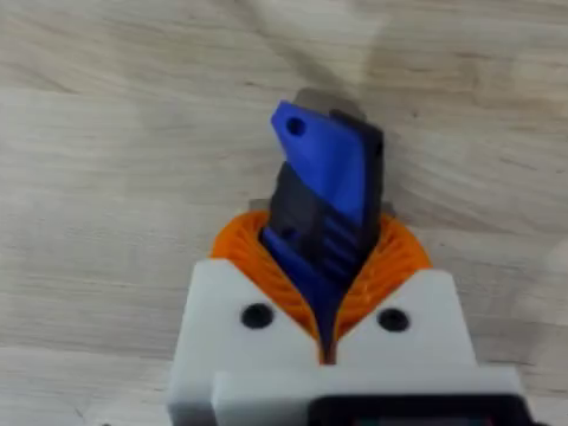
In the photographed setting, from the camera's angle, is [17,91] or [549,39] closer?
[549,39]

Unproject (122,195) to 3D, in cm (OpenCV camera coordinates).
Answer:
(-7.7, -0.8, 21.2)

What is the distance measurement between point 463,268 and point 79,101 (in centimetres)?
19.5

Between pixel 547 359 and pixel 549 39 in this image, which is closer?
pixel 549 39

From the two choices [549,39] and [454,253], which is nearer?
[549,39]

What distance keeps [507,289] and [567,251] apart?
0.033 meters

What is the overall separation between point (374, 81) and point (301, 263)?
0.084 metres

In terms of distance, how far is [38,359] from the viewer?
0.247 meters

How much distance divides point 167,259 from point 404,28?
0.154 metres

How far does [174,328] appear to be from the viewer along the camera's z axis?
23.3 cm

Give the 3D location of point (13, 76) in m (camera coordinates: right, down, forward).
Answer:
(-0.119, -0.061, 0.199)

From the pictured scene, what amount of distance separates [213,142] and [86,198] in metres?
0.068

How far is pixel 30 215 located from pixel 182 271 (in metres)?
0.078

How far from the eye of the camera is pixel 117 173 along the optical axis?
0.209 meters

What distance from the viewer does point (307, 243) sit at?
0.180 meters

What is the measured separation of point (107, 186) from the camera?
211 mm

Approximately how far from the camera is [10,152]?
0.211m

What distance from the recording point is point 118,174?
209mm

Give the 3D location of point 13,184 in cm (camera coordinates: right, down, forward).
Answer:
(-12.8, -1.4, 21.6)

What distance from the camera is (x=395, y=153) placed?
192 mm

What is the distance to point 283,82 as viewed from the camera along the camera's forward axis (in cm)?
18.8
